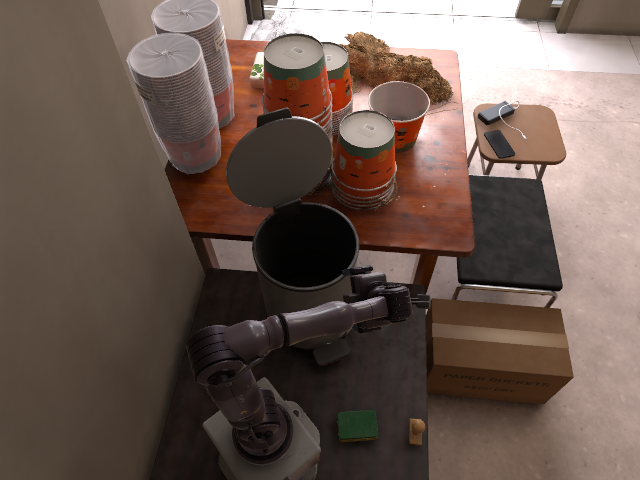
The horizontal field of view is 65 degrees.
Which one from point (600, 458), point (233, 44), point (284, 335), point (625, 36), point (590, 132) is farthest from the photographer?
point (625, 36)

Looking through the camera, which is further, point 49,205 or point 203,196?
point 203,196

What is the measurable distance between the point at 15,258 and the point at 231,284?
2.764ft

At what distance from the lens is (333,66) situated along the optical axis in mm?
1492

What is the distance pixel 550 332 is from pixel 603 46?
210.7 centimetres

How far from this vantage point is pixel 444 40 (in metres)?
2.96

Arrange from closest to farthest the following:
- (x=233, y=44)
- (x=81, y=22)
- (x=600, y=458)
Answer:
(x=81, y=22) < (x=600, y=458) < (x=233, y=44)

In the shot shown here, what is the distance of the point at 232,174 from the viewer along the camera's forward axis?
109.3cm

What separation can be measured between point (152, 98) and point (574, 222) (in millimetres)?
1784

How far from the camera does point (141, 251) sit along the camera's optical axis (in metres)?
1.08

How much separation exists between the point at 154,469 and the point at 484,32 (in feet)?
9.42

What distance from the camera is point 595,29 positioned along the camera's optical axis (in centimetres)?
294.6

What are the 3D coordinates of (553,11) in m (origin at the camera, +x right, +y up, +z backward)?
(1.386, 1.356, -2.999)

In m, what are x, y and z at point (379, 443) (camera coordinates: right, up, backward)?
(0.146, -0.499, -1.240)

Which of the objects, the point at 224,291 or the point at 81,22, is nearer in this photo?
the point at 81,22

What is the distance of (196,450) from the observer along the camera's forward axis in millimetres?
1237

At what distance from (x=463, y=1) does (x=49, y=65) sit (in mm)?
3057

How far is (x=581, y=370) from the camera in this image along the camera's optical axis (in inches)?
70.84

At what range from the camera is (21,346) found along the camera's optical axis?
2.334 ft

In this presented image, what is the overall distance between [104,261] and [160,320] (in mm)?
333

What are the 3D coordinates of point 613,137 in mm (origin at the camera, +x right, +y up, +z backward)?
(1437, 502, -2473)

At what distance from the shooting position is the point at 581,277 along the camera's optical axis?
2.02 metres

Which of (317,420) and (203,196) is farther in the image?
(203,196)
